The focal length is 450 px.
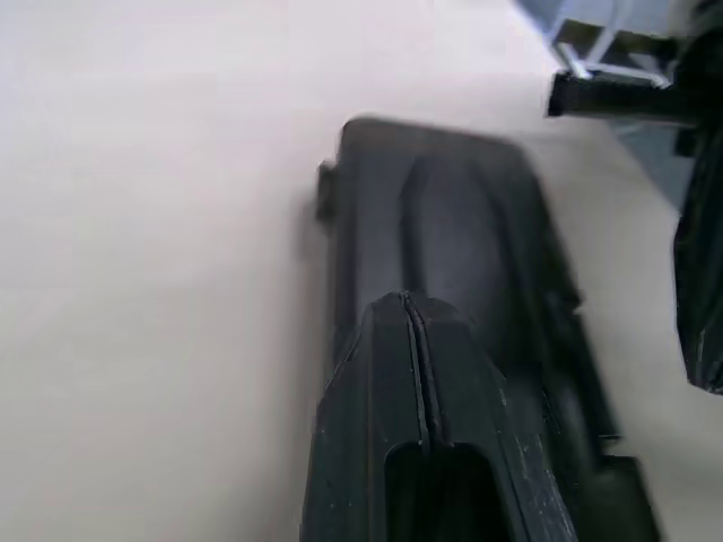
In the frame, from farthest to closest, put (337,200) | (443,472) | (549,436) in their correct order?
(337,200) → (549,436) → (443,472)

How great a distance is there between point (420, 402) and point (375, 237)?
8.2 centimetres

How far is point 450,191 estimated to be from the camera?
157 mm

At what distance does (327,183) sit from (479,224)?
0.055 metres

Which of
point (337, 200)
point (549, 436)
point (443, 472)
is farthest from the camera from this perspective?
point (337, 200)

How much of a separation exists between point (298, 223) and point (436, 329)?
10.4cm

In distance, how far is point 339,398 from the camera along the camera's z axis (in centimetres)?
6.5

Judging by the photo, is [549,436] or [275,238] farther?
[275,238]

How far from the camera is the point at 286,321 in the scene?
138mm

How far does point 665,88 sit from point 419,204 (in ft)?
0.283

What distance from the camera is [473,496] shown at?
2.20 inches

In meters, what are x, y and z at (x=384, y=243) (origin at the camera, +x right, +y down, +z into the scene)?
(0.007, -0.009, 0.137)

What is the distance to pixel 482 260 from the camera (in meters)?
0.143

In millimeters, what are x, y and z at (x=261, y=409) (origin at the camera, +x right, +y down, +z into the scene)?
(-27, 37, 120)

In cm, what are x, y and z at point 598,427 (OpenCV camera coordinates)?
(6.3, 4.1, 11.8)

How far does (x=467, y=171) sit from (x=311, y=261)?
6.7 centimetres

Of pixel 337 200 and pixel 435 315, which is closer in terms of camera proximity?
pixel 435 315

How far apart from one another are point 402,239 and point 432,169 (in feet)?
0.122

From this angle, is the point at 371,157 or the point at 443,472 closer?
the point at 443,472

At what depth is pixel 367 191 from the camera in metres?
0.148

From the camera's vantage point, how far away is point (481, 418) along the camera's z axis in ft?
0.192

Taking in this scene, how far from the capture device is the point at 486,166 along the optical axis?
170 mm

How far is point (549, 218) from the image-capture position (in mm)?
165
